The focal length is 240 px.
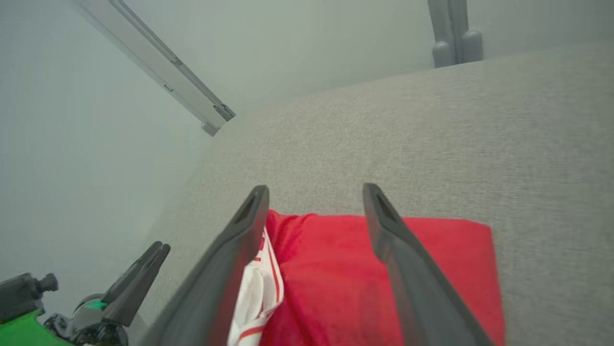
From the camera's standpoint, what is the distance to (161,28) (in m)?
0.87

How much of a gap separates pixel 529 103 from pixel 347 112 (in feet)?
0.70

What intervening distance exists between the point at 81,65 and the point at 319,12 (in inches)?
32.66

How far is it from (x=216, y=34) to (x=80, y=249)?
31.73 inches

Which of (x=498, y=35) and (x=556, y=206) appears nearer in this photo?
(x=556, y=206)

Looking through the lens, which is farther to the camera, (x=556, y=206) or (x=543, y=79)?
(x=543, y=79)

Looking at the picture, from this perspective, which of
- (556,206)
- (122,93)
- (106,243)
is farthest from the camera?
(122,93)

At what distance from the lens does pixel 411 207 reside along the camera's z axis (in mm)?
223

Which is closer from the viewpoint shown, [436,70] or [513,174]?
[513,174]

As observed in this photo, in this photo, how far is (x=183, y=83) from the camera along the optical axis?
1.08 meters

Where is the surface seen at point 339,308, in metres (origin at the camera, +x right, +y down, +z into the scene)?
(0.024, 0.098, 0.170)

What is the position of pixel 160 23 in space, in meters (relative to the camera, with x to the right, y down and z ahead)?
(-0.538, -0.549, 0.847)

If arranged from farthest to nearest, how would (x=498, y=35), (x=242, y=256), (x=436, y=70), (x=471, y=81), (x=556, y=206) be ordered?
1. (x=498, y=35)
2. (x=436, y=70)
3. (x=471, y=81)
4. (x=556, y=206)
5. (x=242, y=256)

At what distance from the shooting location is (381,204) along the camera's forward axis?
0.09 m

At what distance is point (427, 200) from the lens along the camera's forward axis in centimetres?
21.9

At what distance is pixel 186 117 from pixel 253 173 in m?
0.90

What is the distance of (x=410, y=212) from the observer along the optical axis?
220 millimetres

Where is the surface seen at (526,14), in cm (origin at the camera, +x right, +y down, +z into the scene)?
(45.1, -32.4, 45.8)

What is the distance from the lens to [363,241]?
201 mm

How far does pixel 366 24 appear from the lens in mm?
596

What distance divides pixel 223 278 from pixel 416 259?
5.6cm

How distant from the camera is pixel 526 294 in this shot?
150 mm

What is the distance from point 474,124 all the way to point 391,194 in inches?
4.40
